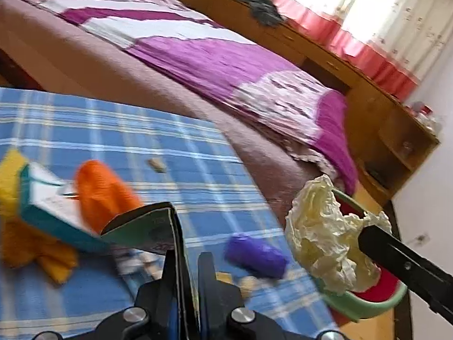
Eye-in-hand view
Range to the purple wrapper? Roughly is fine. 12 inches
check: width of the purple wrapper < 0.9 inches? No
